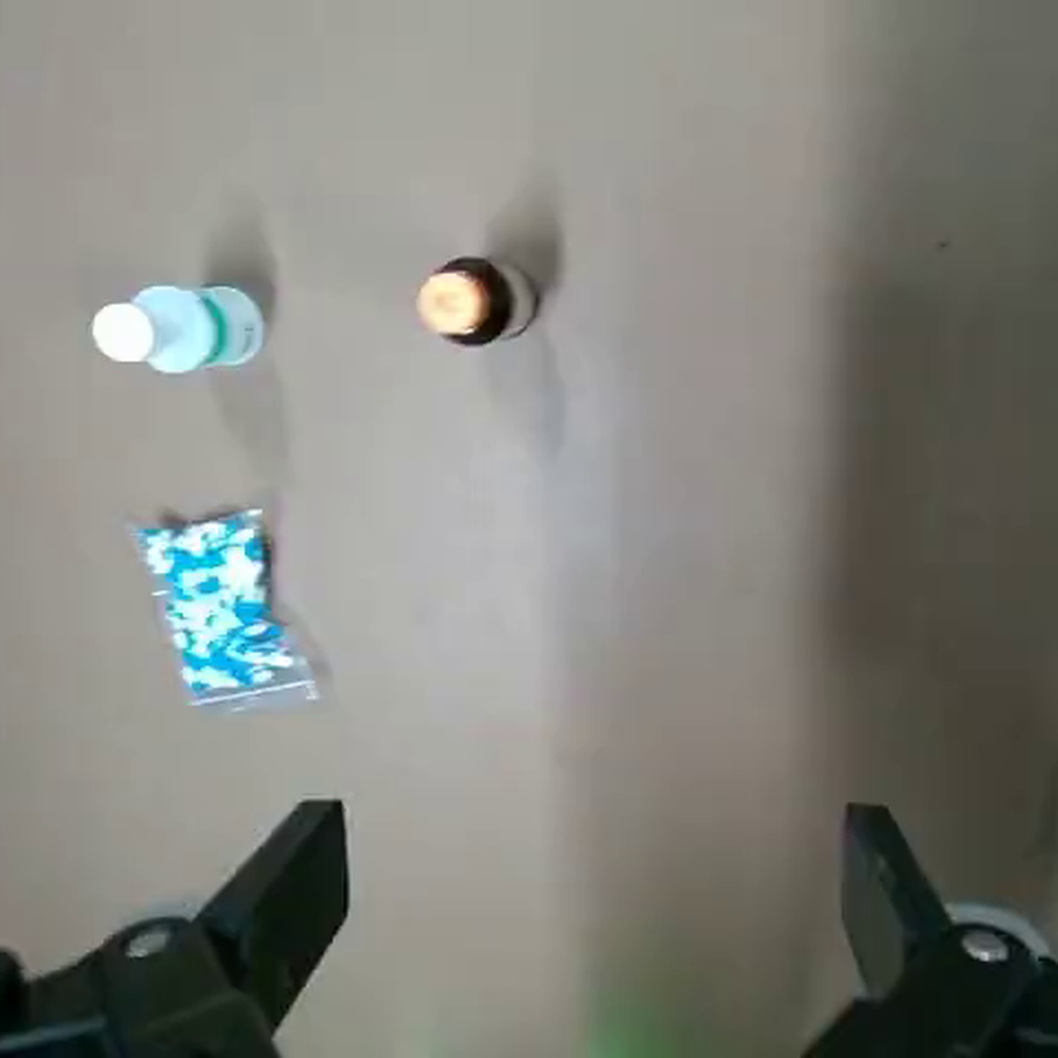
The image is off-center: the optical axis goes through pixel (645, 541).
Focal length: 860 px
Input: Compute the position of the speckled packet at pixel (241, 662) relative to the camera in millimetres. Axis convention: x right, y down, z forward.
Output: (-272, 82, 574)
Input: Identify the lid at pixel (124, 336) and give its position relative to the camera as x, y, z in millimetres, using the axes x right, y down, z forward.
Output: (-262, -103, 426)
Input: Estimate where the white-capped bottle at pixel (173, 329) is relative to the camera in 3D, returning x, y, z in millimetres with axes x right, y down, z forward.
Output: (-246, -110, 442)
